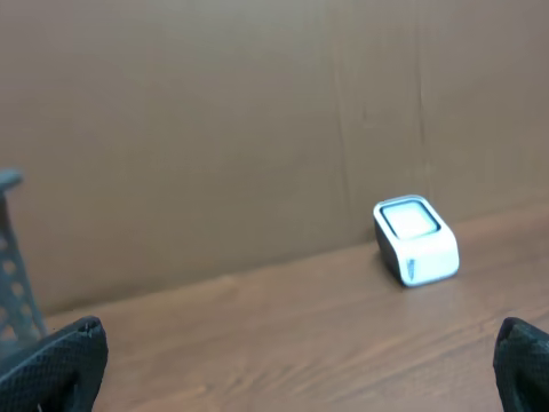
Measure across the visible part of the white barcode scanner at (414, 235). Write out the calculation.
Actual size ≈ 14.0 cm
Endpoints: (404, 196), (427, 282)
Size in pixels = sqrt((427 - 404)^2 + (282 - 196)^2) = 89 px
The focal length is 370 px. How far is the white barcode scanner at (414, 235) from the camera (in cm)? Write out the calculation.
Depth = focal length * actual size / size in pixels = 370 * 14.0 / 89 = 58.2 cm
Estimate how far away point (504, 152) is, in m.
0.67
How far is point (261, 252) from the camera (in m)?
0.68
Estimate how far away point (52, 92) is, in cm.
56.2
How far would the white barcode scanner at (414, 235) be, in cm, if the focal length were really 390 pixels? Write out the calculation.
Depth = focal length * actual size / size in pixels = 390 * 14.0 / 89 = 61.3 cm
